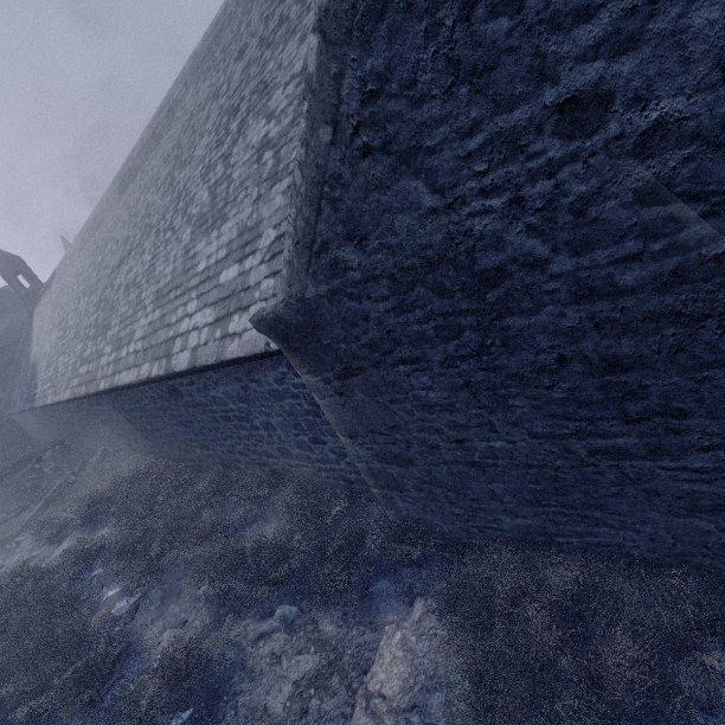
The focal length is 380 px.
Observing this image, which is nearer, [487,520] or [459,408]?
[459,408]

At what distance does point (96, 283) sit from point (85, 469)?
6642mm

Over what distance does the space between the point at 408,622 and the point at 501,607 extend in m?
1.05

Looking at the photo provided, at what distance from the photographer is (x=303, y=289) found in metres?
3.14

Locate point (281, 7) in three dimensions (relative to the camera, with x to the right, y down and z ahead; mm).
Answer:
(-1366, -5964, 6406)

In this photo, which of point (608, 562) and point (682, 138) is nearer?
point (682, 138)

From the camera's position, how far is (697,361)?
207 cm

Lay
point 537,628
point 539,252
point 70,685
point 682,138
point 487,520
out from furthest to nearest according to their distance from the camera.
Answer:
point 70,685, point 487,520, point 537,628, point 539,252, point 682,138

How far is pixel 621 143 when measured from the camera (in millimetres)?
1721

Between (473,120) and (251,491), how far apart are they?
687 cm

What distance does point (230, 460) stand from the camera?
25.6 feet

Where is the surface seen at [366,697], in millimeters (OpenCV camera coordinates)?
(37, 3046, 3429)

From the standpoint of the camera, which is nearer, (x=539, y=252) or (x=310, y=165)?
(x=539, y=252)

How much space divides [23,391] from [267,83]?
81.7ft

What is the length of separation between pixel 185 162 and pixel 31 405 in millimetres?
16221

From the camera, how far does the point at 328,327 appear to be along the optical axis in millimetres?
3254

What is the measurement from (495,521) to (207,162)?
769 centimetres

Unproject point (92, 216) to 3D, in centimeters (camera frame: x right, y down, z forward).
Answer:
(-1264, -686, 1775)

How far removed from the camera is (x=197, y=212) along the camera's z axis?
7.06m

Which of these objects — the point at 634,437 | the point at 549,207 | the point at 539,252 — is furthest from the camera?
the point at 634,437

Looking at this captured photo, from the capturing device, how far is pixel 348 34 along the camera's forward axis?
78.2 inches

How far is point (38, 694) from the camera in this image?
5006 millimetres

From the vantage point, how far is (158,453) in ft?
35.0
